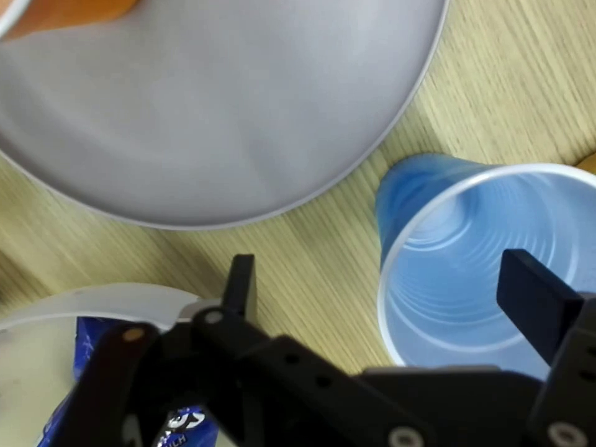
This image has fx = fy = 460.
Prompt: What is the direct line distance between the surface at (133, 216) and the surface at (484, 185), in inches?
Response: 7.8 in

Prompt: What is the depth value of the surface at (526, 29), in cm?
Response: Roughly 23.5 cm from the viewpoint.

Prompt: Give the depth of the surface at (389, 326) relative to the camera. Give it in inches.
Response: 6.3 in from the camera.

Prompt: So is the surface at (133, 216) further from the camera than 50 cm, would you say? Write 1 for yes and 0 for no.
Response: 0

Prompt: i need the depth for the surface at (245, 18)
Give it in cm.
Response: Maybe 23.3 cm.

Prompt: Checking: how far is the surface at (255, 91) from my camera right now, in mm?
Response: Depth: 245 mm.

